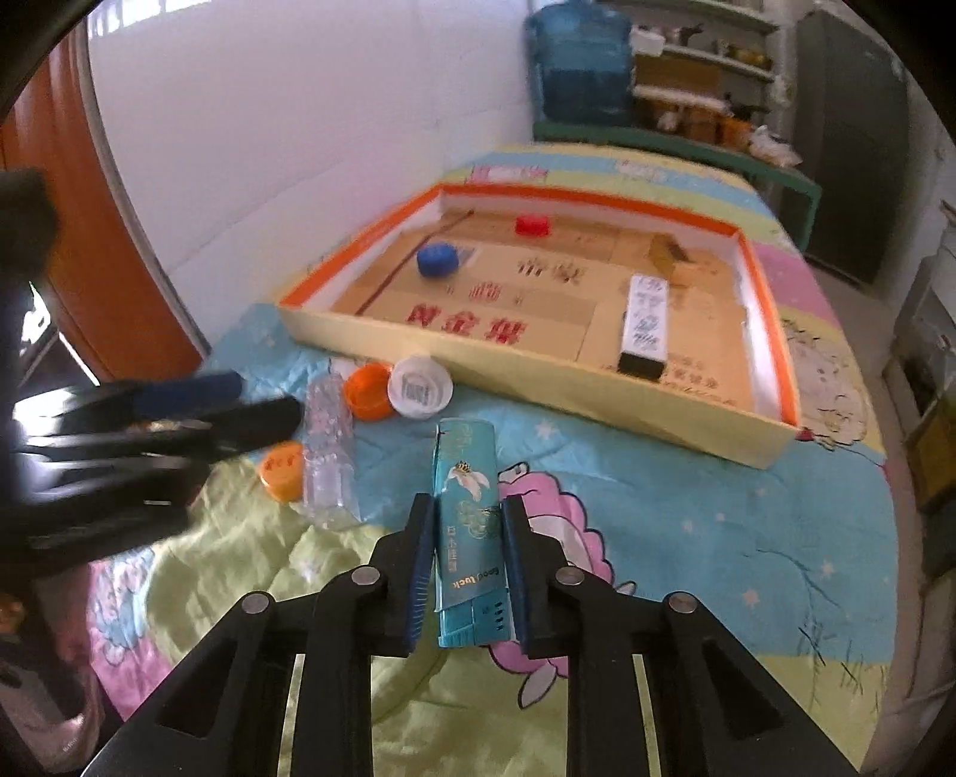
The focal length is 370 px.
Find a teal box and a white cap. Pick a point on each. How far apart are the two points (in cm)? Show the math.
Teal box: at (472, 608), depth ≈ 9.8 cm
White cap: at (419, 384), depth ≈ 17.4 cm
Difference in the image plane ≈ 7.5 cm
Depth difference = 17.4 - 9.8 = 7.6 cm
Distance = √(difference in the image plane² + depth difference²) = √(7.5² + 7.6²) = 10.7 cm
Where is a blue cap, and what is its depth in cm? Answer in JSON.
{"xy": [440, 257], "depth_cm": 24.7}
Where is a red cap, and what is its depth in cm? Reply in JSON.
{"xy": [529, 225], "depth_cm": 28.3}
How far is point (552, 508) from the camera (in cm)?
14.3
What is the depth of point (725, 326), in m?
0.20
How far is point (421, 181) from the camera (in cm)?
46.3
